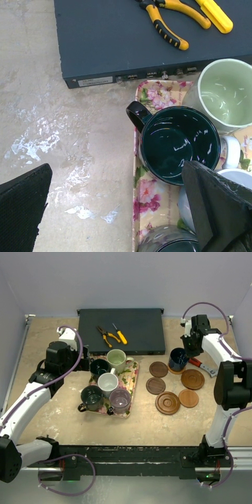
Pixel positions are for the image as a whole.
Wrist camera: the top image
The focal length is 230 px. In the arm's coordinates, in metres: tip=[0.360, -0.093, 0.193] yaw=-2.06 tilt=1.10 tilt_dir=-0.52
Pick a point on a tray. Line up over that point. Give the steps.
Tray: at (153, 96)
Going straight down, the gripper lands at: (117, 178)
Error right in the image ≈ 0.053 m
Error up in the image ≈ 0.123 m
Image right, in the arm's axes = (cos(yaw), sin(yaw)) = (cos(-2.06), sin(-2.06)) = (-0.470, -0.883)
Image up, in the arm's axes = (-sin(yaw), cos(yaw)) = (0.883, -0.470)
Move = error right × image right + error up × image up = 0.053 × (-0.470, -0.883) + 0.123 × (0.883, -0.470) = (0.084, -0.105) m
New position = tip + move = (0.360, -0.093) + (0.084, -0.105) = (0.444, -0.198) m
Distance to move = √(0.084² + (-0.105)²) = 0.134 m
Lined up to begin with (within 0.02 m)? 0.134 ≥ 0.02, so no
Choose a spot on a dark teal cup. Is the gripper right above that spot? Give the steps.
Dark teal cup: at (176, 144)
Going straight down, the gripper lands at: (117, 178)
Error right in the image ≈ 0.082 m
Error up in the image ≈ 0.047 m
Image right, in the arm's axes = (cos(yaw), sin(yaw)) = (cos(-2.06), sin(-2.06)) = (-0.470, -0.883)
Image up, in the arm's axes = (-sin(yaw), cos(yaw)) = (0.883, -0.470)
Move = error right × image right + error up × image up = 0.082 × (-0.470, -0.883) + 0.047 × (0.883, -0.470) = (0.003, -0.094) m
New position = tip + move = (0.360, -0.093) + (0.003, -0.094) = (0.363, -0.187) m
Distance to move = √(0.003² + (-0.094)²) = 0.094 m
Lined up (within 0.02 m)? 0.094 ≥ 0.02, so no
